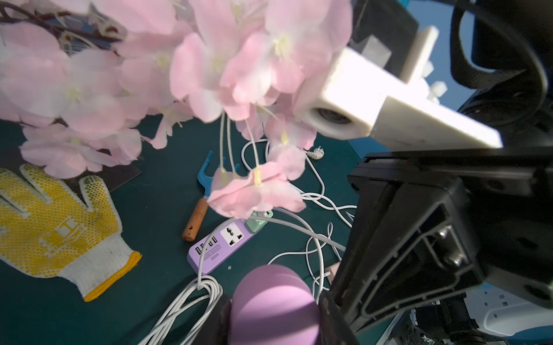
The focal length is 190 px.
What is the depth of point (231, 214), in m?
0.102
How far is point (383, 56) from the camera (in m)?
0.073
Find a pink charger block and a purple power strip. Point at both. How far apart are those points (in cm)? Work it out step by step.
Pink charger block: pixel (275, 309), depth ≈ 7.4 cm
Purple power strip: pixel (235, 235), depth ≈ 35.1 cm
Offset across the image ≈ 7.9 cm
Depth offset = 35.1 − 7.4 = 27.7 cm
Straight-line distance = √(offset across the image² + depth offset²) = √(7.9² + 27.7²) = 28.8 cm
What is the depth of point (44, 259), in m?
0.252
